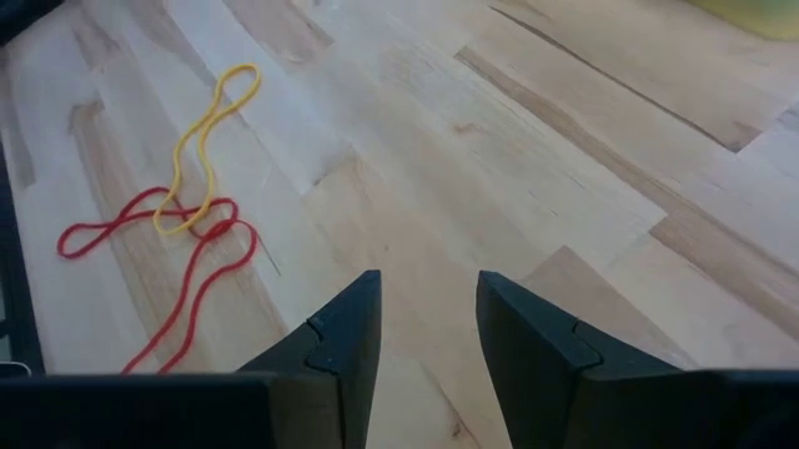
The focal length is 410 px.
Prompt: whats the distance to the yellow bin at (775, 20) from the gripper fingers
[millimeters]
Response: about 246 mm

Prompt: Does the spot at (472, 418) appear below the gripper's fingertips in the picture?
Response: yes

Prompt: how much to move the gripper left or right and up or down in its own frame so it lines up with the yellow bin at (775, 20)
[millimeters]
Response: right by 186 mm; up by 80 mm

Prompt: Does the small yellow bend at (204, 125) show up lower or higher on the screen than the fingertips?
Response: higher

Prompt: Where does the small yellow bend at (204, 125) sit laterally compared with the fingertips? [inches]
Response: left by 6.0 in

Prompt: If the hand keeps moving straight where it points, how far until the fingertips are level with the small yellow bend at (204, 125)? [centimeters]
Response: about 20.7 cm

